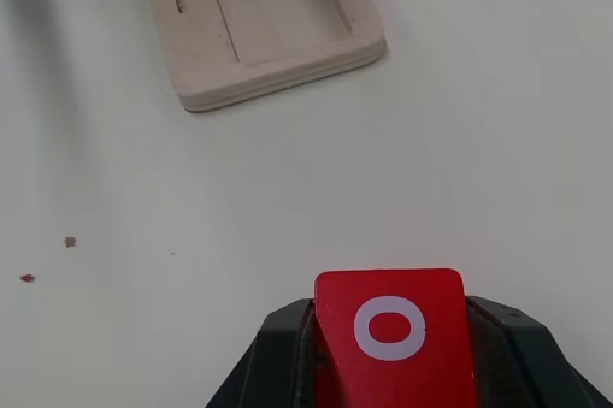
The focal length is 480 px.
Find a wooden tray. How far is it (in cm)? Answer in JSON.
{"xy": [242, 40], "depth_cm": 15.1}
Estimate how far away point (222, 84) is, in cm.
14.4
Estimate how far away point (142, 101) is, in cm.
15.1
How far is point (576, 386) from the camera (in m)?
0.066
